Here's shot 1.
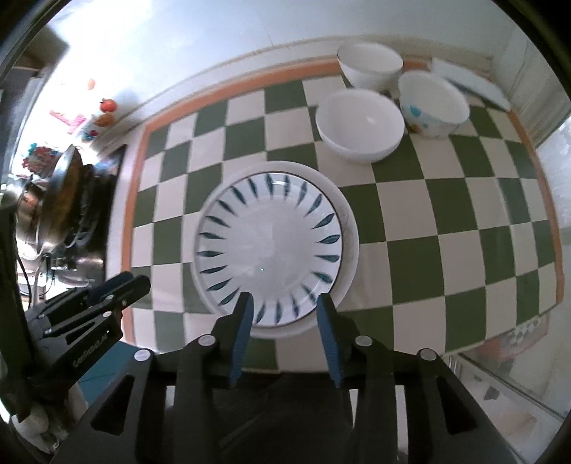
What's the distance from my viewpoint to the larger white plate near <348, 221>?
In this image, the depth of the larger white plate near <348, 221> is roughly 8.6 inches.
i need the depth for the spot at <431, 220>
The spot at <431, 220> has a depth from the camera of 9.4 inches.
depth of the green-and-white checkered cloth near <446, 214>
The scene depth at the green-and-white checkered cloth near <446, 214> is 9.2 inches.
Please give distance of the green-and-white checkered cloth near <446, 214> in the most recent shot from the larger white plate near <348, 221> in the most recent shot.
The distance from the green-and-white checkered cloth near <446, 214> in the most recent shot to the larger white plate near <348, 221> in the most recent shot is 6.0 inches.
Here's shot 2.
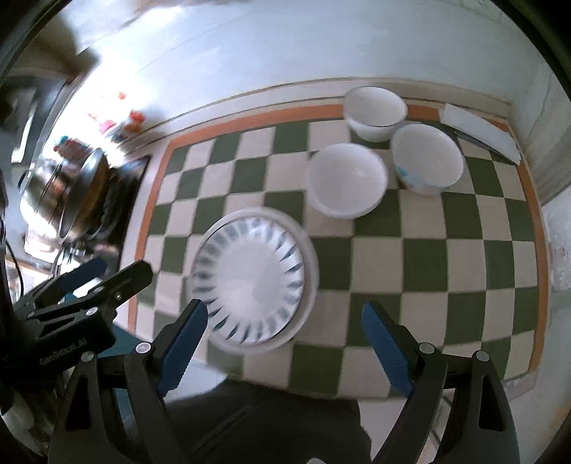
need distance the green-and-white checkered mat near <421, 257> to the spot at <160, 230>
The Euclidean distance from the green-and-white checkered mat near <421, 257> to the spot at <160, 230> measures 19.7 inches.
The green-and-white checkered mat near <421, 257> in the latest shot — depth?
The distance between the lens and the green-and-white checkered mat near <421, 257> in the latest shot is 10.8 inches.
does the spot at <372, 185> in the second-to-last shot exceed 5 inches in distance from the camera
Yes.
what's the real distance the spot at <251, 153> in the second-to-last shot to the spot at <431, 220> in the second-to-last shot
The real-world distance between the spot at <251, 153> in the second-to-last shot and the spot at <431, 220> in the second-to-last shot is approximately 10.9 inches.
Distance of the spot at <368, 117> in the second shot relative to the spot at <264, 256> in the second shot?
The vector from the spot at <264, 256> in the second shot to the spot at <368, 117> in the second shot has a length of 11.6 inches.
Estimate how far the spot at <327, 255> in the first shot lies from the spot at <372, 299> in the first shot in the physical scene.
The actual distance between the spot at <372, 299> in the first shot and the spot at <327, 255> in the first shot is close to 3.3 inches.
